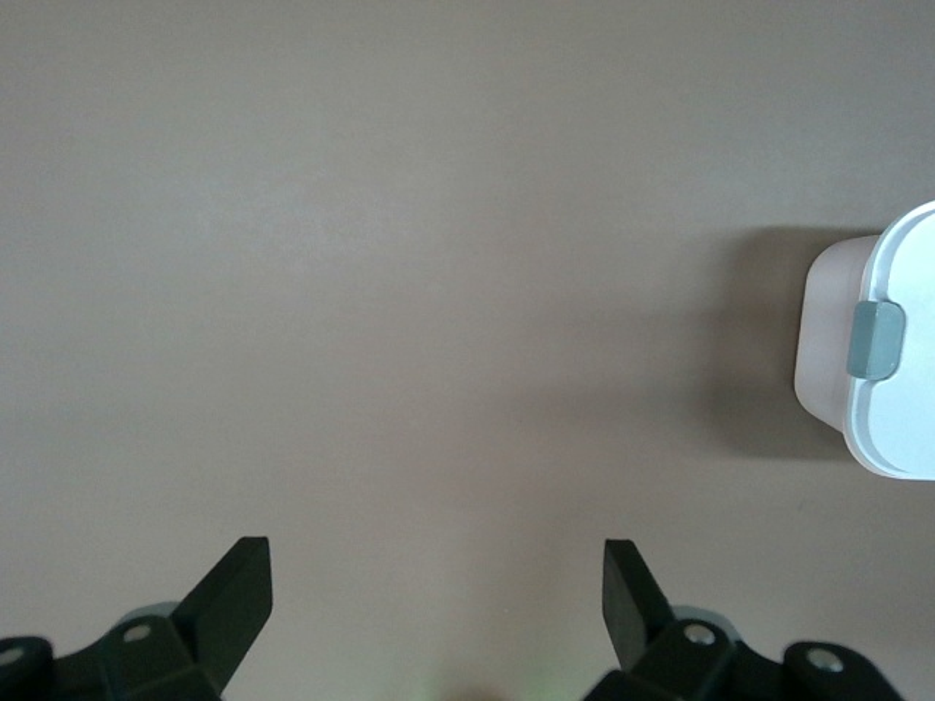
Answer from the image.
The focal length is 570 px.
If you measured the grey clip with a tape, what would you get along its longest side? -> 2.7 inches
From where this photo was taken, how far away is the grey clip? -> 18.3 inches
